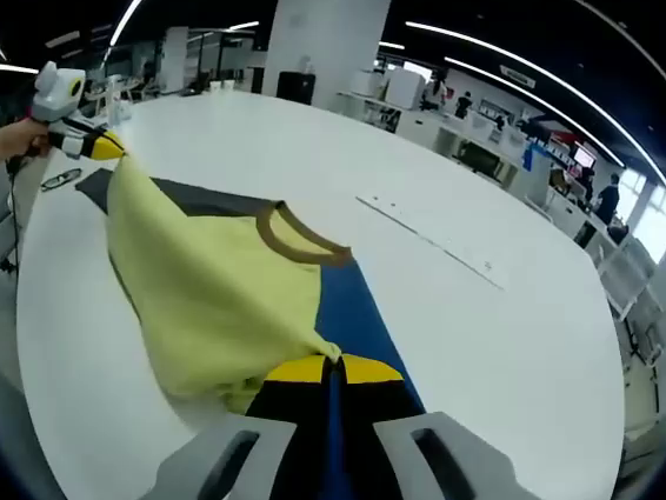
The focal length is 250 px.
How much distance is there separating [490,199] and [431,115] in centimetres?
202.4

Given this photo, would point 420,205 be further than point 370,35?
No

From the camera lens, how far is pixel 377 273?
29.5 centimetres

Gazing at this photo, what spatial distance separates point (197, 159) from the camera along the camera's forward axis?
1.451ft

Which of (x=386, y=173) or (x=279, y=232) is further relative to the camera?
(x=386, y=173)

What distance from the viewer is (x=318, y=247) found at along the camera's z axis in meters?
0.303

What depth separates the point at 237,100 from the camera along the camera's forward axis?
3.289 ft

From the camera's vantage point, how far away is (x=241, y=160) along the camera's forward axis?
0.464 m

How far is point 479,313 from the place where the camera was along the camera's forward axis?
27.2cm

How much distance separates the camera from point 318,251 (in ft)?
0.974

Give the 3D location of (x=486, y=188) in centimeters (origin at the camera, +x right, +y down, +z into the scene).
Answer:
(49.1, -19.5, 67.2)

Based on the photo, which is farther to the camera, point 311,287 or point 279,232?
point 279,232

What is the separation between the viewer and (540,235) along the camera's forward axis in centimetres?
52.1

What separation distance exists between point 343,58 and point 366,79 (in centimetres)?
61.1

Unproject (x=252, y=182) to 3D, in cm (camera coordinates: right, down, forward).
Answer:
(-13.9, -11.5, 40.3)

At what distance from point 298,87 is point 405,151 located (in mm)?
2120

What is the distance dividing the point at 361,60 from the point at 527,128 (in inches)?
169.44

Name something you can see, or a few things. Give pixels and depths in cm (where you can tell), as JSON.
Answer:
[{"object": "garment", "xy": [210, 288]}, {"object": "large white table", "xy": [455, 318], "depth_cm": 26.1}, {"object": "template", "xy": [357, 318], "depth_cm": 23.5}]
